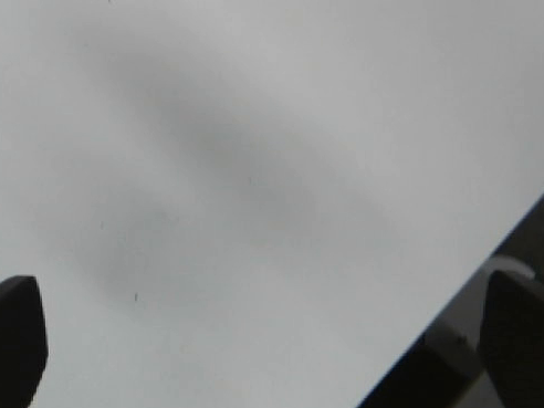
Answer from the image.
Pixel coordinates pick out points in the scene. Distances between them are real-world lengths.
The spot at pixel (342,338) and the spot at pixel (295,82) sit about 0.151 metres from each other.
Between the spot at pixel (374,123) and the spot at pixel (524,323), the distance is 0.232 metres.
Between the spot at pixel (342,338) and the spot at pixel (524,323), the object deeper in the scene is the spot at pixel (342,338).
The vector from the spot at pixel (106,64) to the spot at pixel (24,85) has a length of 0.045 metres.
